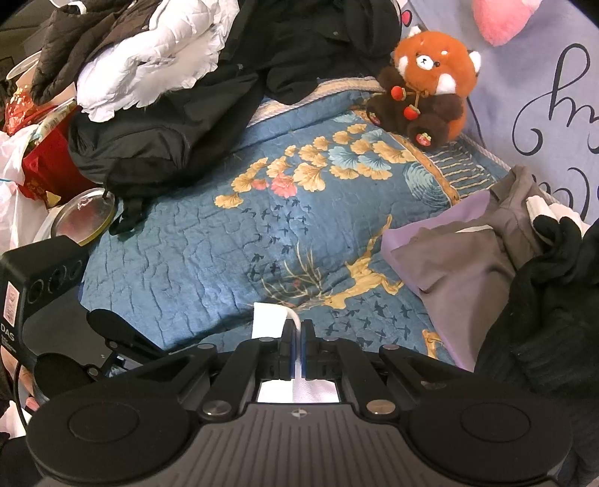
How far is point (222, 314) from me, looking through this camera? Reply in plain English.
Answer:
Its depth is about 30.3 centimetres.
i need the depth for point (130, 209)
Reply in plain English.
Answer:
37.1 centimetres, roughly.
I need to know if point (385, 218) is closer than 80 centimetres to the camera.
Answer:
Yes.
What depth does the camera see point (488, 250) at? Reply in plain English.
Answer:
About 18.3 centimetres.
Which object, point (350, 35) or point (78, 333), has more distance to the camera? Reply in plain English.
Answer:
Point (350, 35) is further.
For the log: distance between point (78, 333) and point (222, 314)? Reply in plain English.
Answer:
About 16.5 centimetres apart.
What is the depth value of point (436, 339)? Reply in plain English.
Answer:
About 21.6 centimetres.
